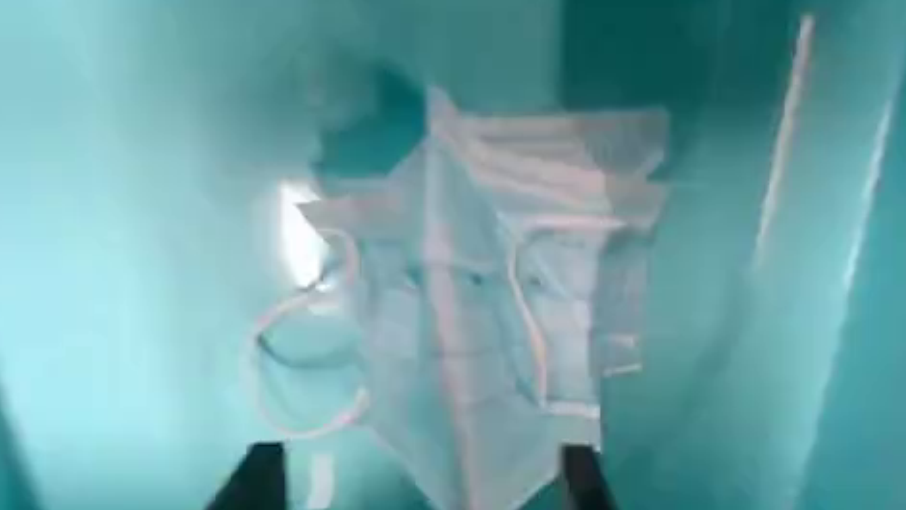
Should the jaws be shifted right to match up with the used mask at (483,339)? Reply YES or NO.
YES.
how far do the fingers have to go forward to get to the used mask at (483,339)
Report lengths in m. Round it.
About 0.06 metres.
